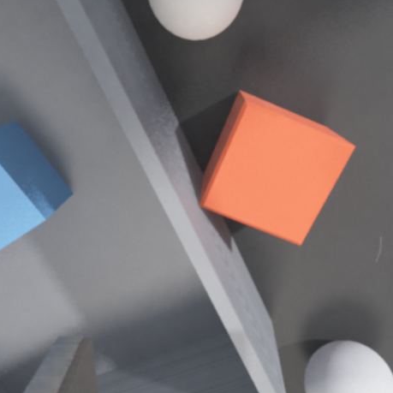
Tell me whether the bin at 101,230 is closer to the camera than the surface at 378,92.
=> No.
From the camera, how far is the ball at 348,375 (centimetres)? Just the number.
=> 17.6
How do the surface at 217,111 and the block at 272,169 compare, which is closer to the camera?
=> block at 272,169
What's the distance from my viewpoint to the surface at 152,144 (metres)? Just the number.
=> 0.115
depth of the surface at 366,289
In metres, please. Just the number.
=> 0.197
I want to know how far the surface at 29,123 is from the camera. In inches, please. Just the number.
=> 6.9
